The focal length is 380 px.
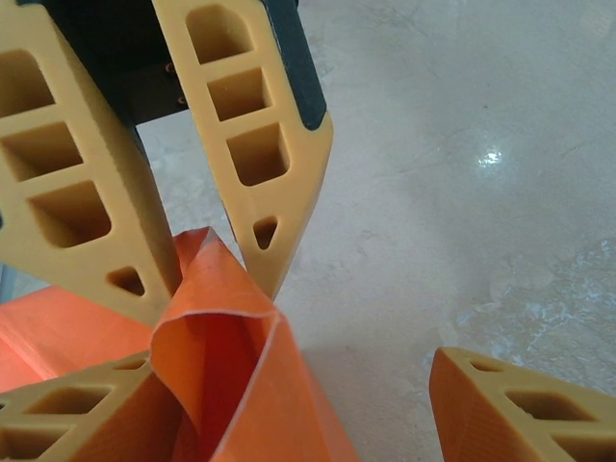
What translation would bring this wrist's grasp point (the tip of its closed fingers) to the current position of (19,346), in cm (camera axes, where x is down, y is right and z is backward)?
(0.0, -8.2, -1.3)

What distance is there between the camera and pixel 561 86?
290 millimetres

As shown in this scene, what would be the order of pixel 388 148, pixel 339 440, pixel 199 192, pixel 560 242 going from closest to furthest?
1. pixel 339 440
2. pixel 560 242
3. pixel 388 148
4. pixel 199 192

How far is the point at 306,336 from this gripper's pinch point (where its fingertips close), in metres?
0.157

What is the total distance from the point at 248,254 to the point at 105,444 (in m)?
0.039

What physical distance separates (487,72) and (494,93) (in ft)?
0.087

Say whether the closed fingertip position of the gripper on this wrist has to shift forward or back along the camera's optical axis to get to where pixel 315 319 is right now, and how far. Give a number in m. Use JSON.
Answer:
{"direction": "forward", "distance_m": 0.157}

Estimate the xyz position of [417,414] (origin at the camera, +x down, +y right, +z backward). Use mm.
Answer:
(102, 61, -206)

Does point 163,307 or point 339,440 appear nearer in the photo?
point 163,307

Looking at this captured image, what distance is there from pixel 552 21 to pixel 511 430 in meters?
0.388

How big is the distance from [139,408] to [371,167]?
0.259 meters

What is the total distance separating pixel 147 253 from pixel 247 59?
0.041 metres

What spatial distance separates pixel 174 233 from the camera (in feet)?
1.064

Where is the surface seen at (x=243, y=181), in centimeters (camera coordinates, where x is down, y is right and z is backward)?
(-1.1, -1.4, -8.6)

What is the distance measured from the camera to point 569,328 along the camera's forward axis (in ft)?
0.677

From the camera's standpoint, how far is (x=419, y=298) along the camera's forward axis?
23.8 cm

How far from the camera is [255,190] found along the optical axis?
73mm

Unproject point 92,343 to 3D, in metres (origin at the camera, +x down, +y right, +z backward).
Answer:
(0.032, -0.060, -0.106)

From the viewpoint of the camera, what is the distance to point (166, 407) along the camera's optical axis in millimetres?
83

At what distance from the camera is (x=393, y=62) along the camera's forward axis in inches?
14.15

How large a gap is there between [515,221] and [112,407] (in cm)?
25.1

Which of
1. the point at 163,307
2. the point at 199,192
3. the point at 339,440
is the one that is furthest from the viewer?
the point at 199,192

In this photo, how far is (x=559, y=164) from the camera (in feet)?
0.846

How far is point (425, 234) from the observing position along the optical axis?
259 millimetres

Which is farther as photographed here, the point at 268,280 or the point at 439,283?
the point at 439,283

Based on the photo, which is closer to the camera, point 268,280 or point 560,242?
point 268,280

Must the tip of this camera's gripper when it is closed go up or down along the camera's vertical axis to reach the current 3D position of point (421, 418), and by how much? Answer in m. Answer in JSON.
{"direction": "down", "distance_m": 0.069}
